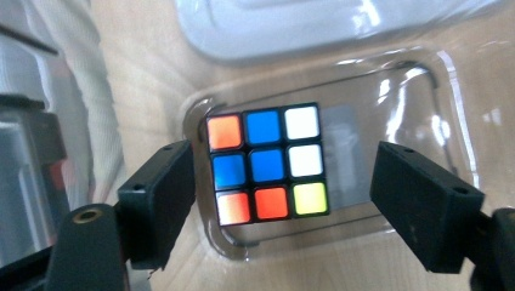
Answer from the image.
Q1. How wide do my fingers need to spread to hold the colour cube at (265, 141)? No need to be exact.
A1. Probably around 5 centimeters.

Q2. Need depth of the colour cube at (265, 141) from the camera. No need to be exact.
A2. 13 centimeters, roughly.

